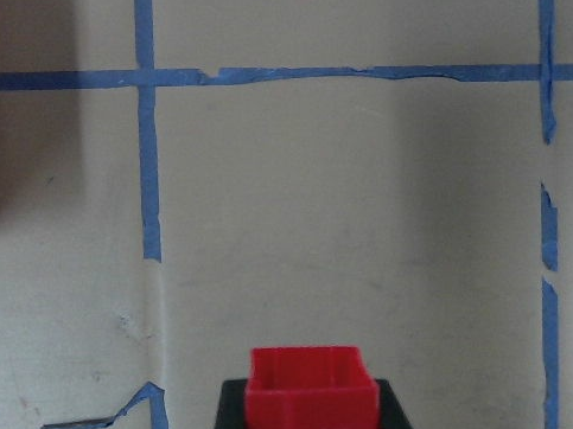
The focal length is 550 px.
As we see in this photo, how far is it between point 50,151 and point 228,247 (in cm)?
11.4

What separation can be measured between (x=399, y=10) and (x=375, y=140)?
0.250 ft

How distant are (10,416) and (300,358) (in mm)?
247

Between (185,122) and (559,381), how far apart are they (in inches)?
10.89

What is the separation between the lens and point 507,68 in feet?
1.073

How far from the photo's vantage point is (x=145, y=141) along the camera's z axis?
0.310m

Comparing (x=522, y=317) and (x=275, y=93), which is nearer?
(x=275, y=93)

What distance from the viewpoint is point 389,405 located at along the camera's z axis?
0.130 meters

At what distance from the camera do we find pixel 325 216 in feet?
1.059

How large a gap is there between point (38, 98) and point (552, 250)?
0.315 m

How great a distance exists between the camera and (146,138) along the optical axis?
1.018 ft

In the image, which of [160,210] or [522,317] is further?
[522,317]

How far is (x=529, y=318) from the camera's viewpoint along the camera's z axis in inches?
13.37

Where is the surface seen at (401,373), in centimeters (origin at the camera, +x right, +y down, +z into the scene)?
(6.9, 9.6, 33.4)

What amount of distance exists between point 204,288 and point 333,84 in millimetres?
141

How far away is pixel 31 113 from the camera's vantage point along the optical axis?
0.303 metres

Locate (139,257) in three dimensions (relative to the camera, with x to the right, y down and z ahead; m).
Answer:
(-0.085, 0.025, 0.315)

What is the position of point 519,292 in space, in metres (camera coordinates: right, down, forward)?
(0.141, 0.047, 0.338)

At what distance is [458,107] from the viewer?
0.326 m

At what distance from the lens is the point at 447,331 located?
1.100 feet
